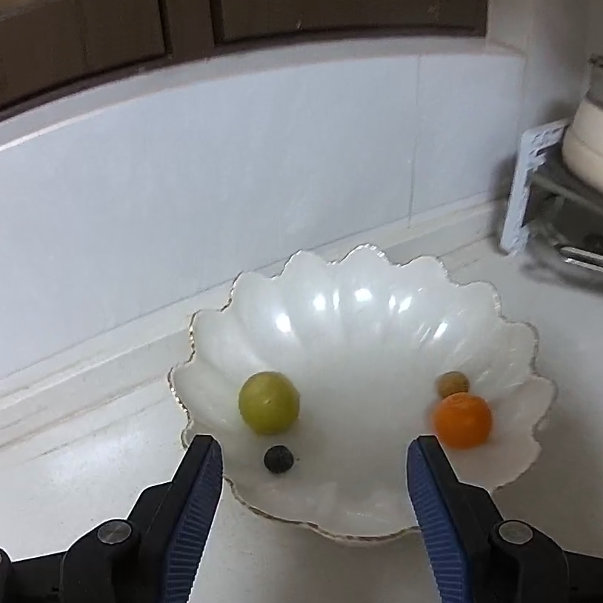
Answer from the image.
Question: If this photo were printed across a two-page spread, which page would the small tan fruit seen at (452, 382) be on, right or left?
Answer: right

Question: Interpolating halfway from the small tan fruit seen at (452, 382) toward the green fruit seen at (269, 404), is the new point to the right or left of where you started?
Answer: left

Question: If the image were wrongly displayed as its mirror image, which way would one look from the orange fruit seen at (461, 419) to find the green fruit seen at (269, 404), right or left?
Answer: right

